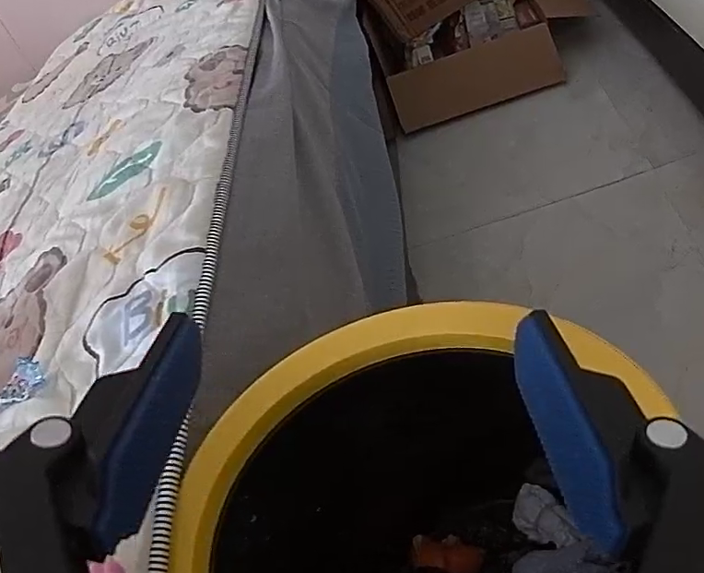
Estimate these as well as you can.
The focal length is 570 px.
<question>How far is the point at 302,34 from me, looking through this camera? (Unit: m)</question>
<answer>Relative to the camera, the point at 302,34 sits at a depth of 0.773 m.</answer>
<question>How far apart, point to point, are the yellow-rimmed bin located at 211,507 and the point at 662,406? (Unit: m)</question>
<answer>A string stretched from the yellow-rimmed bin located at 211,507 to the point at 662,406 would measure 0.243 m.</answer>
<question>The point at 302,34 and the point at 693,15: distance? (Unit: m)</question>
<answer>The distance from the point at 302,34 to the point at 693,15 is 0.711 m.</answer>
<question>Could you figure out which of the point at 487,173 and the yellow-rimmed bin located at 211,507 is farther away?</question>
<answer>From the camera's viewpoint, the farther of the point at 487,173 and the yellow-rimmed bin located at 211,507 is the point at 487,173.</answer>
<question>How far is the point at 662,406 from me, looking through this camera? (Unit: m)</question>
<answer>The point at 662,406 lies at roughly 0.228 m from the camera.</answer>
